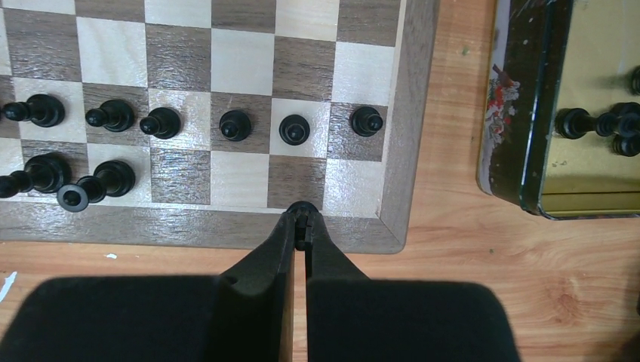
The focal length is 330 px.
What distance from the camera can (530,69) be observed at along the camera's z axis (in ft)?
0.533

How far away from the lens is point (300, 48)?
0.162m

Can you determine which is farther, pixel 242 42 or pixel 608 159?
pixel 608 159

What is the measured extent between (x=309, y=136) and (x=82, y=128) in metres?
0.114

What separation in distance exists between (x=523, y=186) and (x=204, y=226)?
0.563 ft

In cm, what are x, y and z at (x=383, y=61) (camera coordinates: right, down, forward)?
(3.4, -6.1, 16.7)

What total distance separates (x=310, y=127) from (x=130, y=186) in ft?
0.322

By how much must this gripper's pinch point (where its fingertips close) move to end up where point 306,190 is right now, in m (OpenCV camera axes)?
(0.000, -0.013, 0.030)

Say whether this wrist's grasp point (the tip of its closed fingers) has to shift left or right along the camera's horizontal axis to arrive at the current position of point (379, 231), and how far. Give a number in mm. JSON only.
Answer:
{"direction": "right", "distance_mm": 42}

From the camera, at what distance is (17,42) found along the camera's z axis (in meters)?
0.150

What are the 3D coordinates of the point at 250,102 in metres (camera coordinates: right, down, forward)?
(-0.034, -0.039, 0.166)

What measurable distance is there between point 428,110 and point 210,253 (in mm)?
164

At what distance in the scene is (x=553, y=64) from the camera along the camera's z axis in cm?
14.9

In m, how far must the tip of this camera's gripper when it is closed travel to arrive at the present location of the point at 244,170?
0.048

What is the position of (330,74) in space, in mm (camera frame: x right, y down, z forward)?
(7, -54, 166)

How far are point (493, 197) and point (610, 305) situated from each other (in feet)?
0.448

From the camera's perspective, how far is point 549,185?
0.707ft

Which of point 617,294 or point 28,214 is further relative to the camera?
point 617,294

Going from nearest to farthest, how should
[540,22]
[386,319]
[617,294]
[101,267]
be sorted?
[386,319], [540,22], [101,267], [617,294]

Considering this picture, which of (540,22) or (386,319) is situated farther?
(540,22)

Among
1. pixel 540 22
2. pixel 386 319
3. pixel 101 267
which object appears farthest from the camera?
pixel 101 267

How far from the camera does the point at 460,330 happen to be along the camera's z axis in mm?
30

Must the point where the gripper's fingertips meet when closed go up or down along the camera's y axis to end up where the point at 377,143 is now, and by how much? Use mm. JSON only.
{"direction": "up", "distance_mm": 39}

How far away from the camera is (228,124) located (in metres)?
0.147

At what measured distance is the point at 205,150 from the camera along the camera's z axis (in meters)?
0.169

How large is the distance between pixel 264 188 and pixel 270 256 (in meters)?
0.088

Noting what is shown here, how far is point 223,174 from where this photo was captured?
0.173 meters
